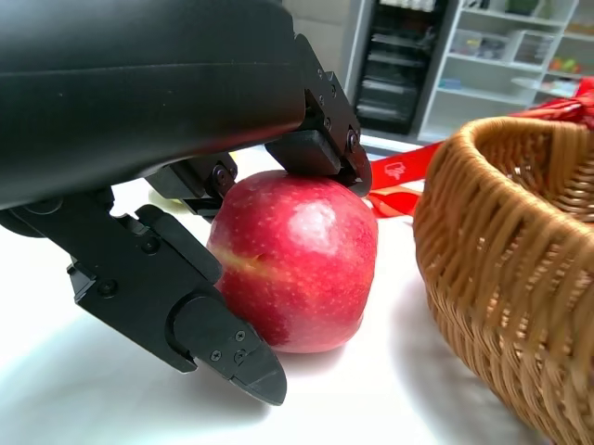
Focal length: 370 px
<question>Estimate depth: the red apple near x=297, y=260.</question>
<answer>The distance between the lens and the red apple near x=297, y=260 is 118 mm.</answer>
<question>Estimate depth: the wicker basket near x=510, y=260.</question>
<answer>The distance between the lens and the wicker basket near x=510, y=260 is 108 mm.</answer>
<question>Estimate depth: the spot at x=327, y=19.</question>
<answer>The distance between the lens and the spot at x=327, y=19 is 2857 mm.</answer>
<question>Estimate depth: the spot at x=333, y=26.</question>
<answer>The distance between the lens and the spot at x=333, y=26 is 2879 mm.</answer>
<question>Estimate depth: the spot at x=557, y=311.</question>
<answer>The distance between the lens and the spot at x=557, y=311 is 99 mm.</answer>
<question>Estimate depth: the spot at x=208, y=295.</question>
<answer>The distance between the lens and the spot at x=208, y=295 is 97 mm.</answer>
